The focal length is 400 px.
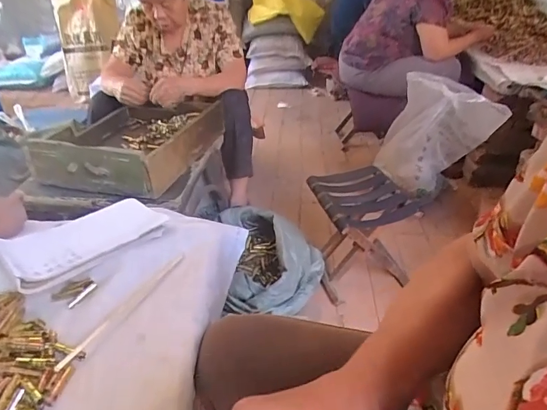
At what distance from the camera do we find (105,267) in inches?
20.74

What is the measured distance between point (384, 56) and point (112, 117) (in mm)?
1198

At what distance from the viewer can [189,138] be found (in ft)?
3.518

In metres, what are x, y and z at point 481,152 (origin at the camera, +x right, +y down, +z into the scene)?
(0.837, -0.210, 1.601)

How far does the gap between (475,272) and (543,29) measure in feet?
7.199

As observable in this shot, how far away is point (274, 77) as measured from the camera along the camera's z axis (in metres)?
2.783

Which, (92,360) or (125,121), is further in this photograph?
(125,121)

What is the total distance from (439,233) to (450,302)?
4.055 ft

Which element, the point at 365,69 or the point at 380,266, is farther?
the point at 365,69

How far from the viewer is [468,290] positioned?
340 millimetres

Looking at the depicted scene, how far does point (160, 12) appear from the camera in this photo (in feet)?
4.146

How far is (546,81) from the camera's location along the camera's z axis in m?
1.377

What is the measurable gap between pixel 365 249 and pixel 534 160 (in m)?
0.962

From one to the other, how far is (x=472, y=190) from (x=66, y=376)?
1.604m

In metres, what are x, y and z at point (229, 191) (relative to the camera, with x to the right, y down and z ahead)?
(-0.168, -0.053, 1.539)

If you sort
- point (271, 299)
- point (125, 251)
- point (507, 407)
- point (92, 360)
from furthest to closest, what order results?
1. point (271, 299)
2. point (125, 251)
3. point (92, 360)
4. point (507, 407)

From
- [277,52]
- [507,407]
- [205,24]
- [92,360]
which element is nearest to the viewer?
[507,407]

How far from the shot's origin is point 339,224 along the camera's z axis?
1.112 metres

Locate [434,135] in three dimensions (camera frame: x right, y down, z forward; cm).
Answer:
(54.6, -23.4, 134.9)

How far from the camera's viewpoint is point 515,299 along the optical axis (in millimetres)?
221

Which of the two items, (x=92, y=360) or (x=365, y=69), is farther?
(x=365, y=69)

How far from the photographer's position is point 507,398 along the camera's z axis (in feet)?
0.641

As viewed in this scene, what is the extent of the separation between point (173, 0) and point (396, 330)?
1.194m
